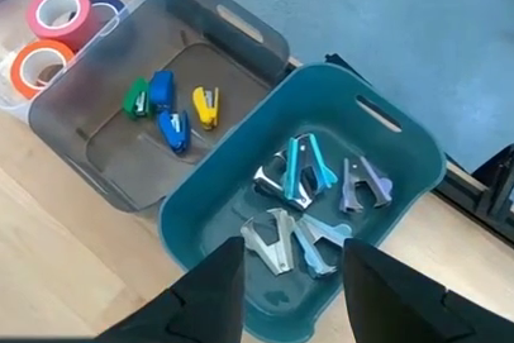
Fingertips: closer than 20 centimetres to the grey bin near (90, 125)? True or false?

False

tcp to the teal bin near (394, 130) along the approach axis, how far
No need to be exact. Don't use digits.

Twenty-four centimetres

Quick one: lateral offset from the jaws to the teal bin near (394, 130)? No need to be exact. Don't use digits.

Right ten centimetres

